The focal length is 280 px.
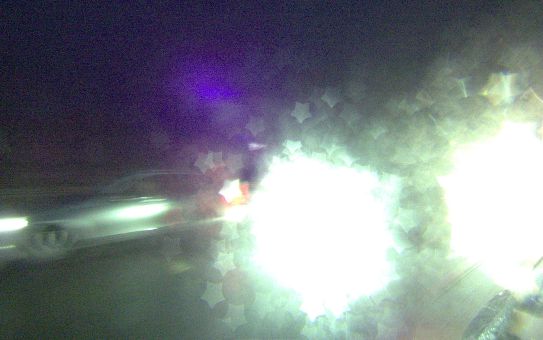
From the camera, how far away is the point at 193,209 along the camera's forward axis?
19.2 feet

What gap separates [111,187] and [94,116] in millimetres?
43464

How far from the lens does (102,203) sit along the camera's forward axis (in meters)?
4.83

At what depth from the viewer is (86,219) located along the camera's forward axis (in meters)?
4.60

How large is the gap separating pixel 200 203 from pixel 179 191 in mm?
477

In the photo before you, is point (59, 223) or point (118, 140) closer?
point (59, 223)

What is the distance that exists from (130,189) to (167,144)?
26.7m

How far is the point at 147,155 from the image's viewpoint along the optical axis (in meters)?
29.4

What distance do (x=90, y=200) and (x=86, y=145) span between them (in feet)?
145

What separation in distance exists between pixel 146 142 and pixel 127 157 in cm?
1549

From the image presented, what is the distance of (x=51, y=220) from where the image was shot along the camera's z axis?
456cm

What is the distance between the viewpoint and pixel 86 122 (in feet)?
135

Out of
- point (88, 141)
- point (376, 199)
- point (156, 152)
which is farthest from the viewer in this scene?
point (88, 141)

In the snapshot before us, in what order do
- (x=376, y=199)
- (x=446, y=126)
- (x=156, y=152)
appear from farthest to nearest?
(x=446, y=126) → (x=156, y=152) → (x=376, y=199)

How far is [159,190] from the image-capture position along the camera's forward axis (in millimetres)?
5430

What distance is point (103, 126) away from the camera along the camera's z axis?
4320 cm

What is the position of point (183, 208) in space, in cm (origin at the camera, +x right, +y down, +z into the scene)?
(-171, 82, 571)

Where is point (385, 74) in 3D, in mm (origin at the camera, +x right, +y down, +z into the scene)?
(510, -384, 1217)

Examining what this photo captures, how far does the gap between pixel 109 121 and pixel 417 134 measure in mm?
58998

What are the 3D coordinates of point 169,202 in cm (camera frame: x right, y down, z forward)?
(-194, 68, 554)

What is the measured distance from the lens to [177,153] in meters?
31.9

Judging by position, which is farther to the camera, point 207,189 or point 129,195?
point 207,189

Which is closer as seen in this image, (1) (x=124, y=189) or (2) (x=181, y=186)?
(1) (x=124, y=189)
